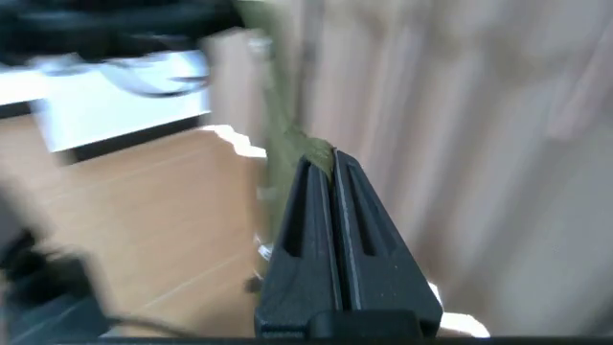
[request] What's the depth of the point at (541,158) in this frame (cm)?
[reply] 68.1 cm
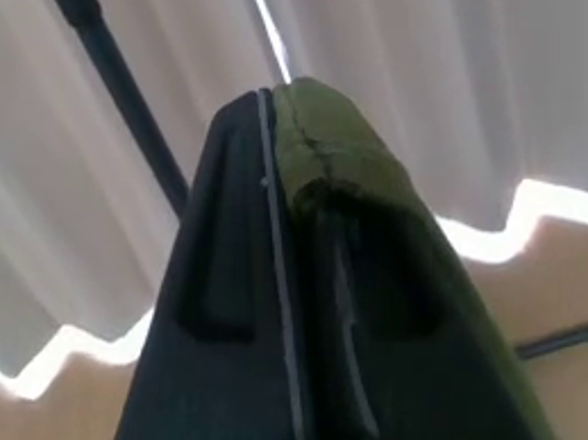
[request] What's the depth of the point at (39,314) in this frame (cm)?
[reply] 119.4 cm
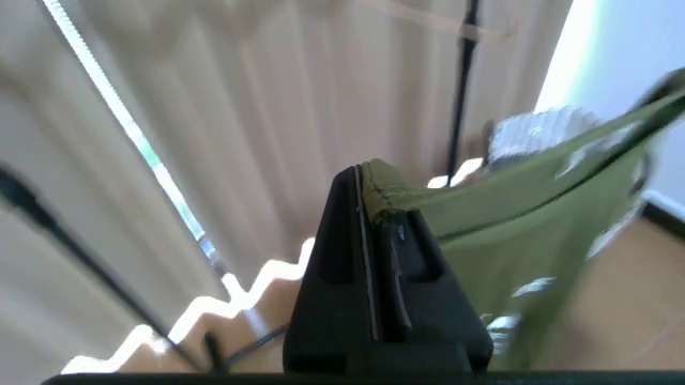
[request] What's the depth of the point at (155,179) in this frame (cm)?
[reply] 78.9 cm
